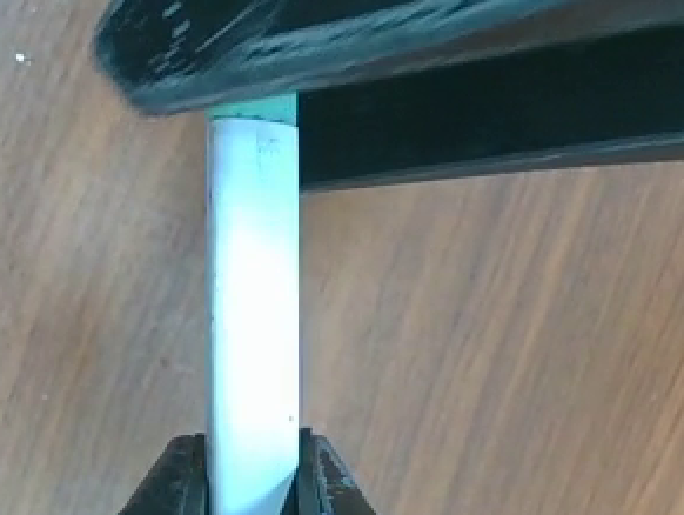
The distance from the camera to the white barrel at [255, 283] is twelve centimetres.
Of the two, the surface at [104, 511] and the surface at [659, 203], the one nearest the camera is the surface at [104, 511].
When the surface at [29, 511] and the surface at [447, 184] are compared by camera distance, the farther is the surface at [447, 184].
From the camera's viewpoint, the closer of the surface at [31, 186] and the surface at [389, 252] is the surface at [31, 186].
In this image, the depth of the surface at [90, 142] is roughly twenty-five centimetres.
